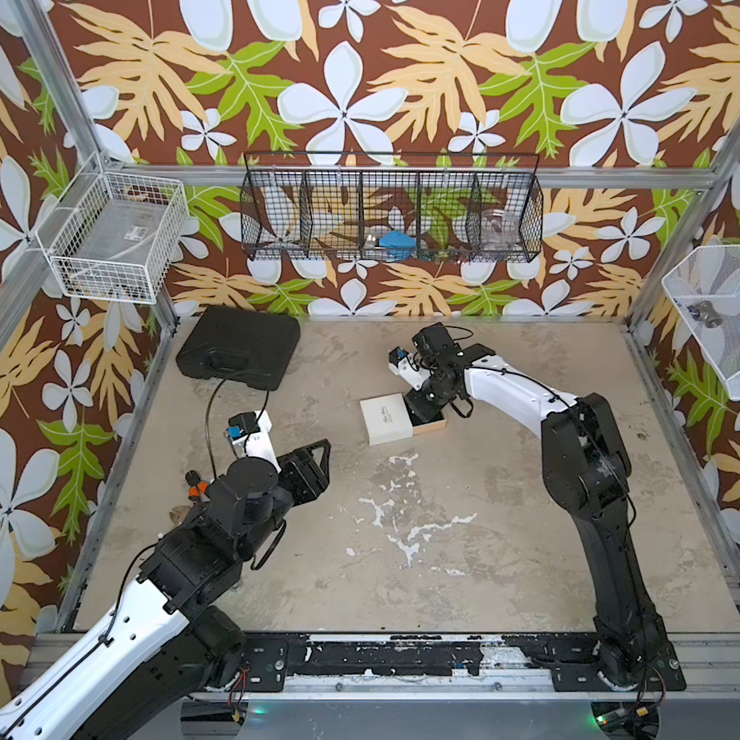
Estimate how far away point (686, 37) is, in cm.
78.3
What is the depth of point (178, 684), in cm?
59.9
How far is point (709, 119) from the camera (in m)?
0.886
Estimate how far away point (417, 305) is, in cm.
124.3
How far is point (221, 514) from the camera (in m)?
0.524
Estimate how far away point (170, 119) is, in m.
0.878
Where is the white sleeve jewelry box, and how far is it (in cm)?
(386, 417), 100.7 cm
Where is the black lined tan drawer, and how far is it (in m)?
(437, 421), 1.008 m
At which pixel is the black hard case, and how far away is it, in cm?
(238, 344), 112.5 cm
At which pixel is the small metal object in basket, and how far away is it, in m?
(704, 311), 0.869 m
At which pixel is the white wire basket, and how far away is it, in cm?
(114, 233), 86.8 cm
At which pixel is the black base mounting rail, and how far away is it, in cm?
(572, 663), 75.7 cm
